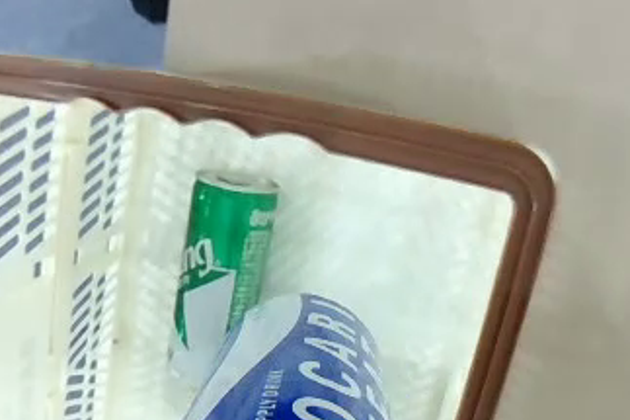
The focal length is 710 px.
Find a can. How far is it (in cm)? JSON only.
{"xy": [231, 206], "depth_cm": 40.6}
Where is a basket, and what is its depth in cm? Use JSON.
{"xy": [57, 167], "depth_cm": 37.2}
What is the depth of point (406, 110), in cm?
41.1
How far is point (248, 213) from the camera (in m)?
0.41
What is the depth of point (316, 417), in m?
0.13
